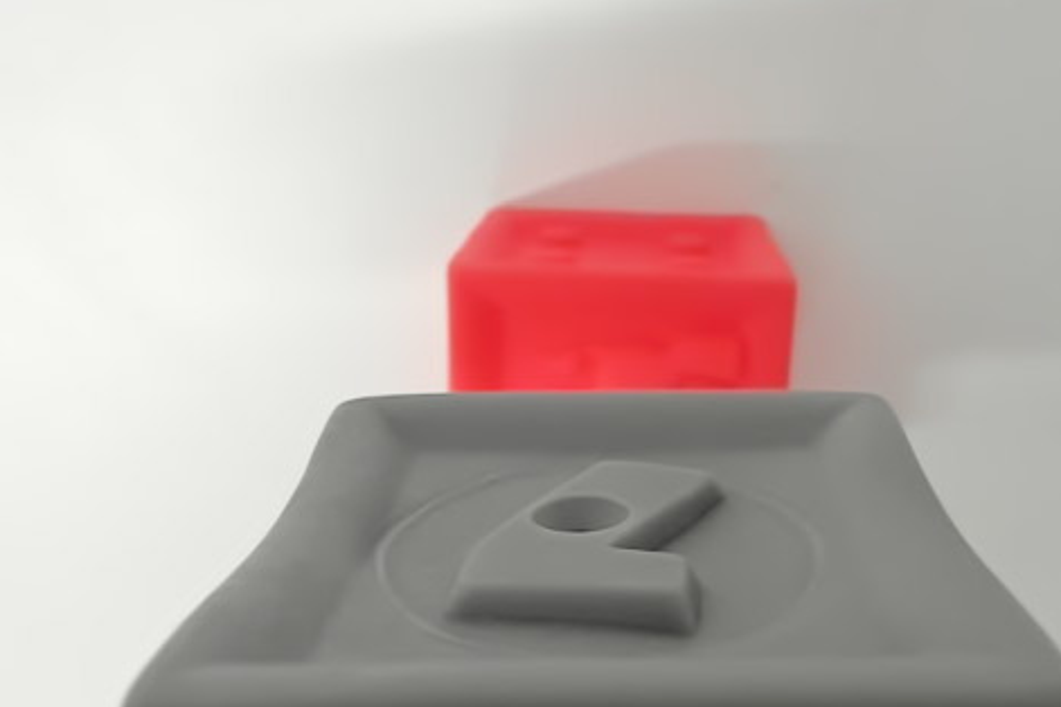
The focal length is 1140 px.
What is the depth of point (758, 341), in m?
0.177
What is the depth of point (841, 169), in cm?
22.0
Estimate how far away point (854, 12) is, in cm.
21.1
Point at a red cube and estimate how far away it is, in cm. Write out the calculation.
Location: (566, 300)
Opposite edges: (451, 298), (794, 298)
Size in pixels = 794 - 451 = 343 px
Actual size ≈ 5.2 cm
Depth = focal length * actual size / size in pixels = 1140 * 5.2 / 343 = 17.3 cm
